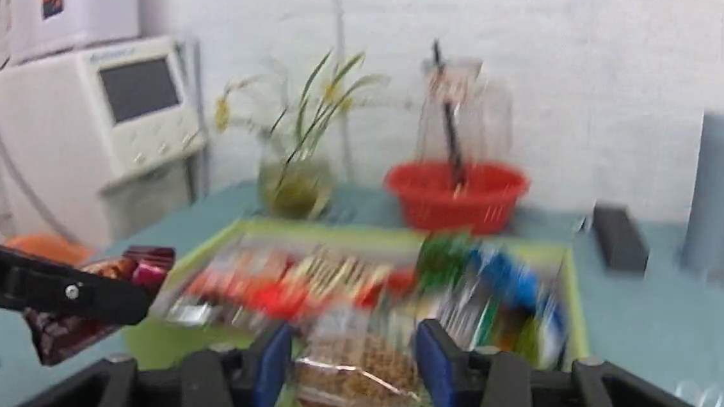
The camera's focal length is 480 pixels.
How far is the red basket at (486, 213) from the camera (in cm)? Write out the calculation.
True span ≈ 14.4 cm
Opposite edges: (397, 196), (518, 199)
Apparent span = √((518 - 397)² + (199 - 196)²) = 121 px
Distance from the camera = focal length × true span / apparent span = 480 × 14.4 / 121 = 57.1 cm
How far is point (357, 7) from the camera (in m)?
0.68
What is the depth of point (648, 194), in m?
0.60
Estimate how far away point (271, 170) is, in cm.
67.2
